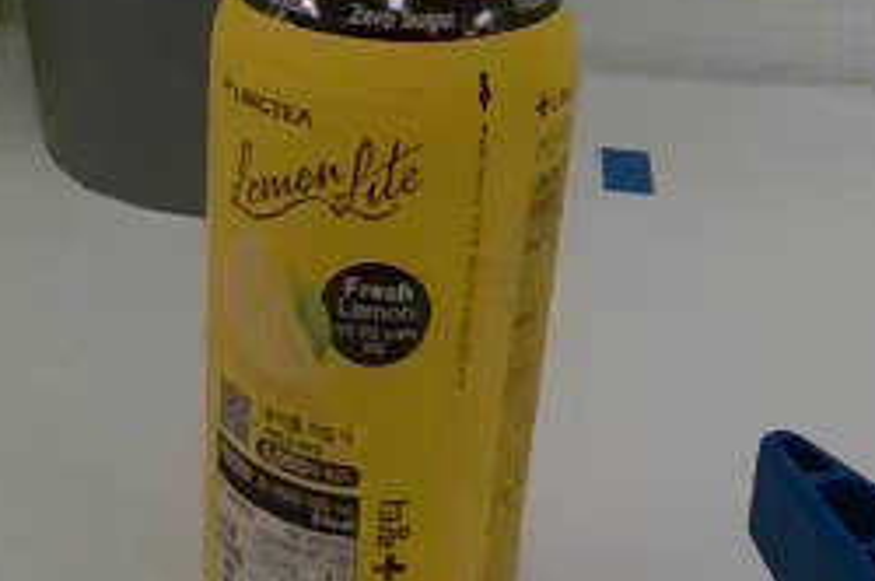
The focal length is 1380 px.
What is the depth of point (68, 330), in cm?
42.2
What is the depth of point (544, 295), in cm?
23.7
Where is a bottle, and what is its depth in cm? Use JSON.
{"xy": [386, 106], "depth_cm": 20.7}
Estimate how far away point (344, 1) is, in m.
0.209
